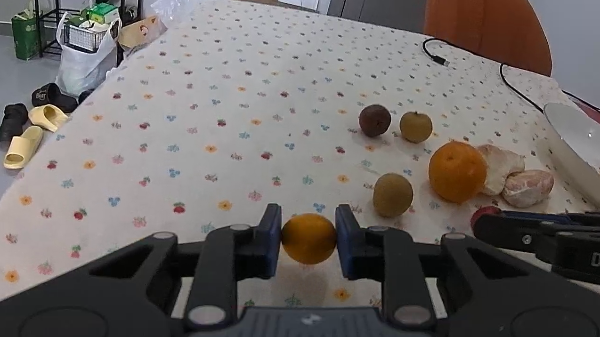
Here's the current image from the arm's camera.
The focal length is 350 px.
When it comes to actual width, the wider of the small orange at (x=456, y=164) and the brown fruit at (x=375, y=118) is the small orange.
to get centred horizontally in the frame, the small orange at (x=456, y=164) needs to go left.
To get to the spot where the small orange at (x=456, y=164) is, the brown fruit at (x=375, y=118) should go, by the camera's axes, 4.7 centimeters right, 3.3 centimeters down and 5.2 centimeters back.
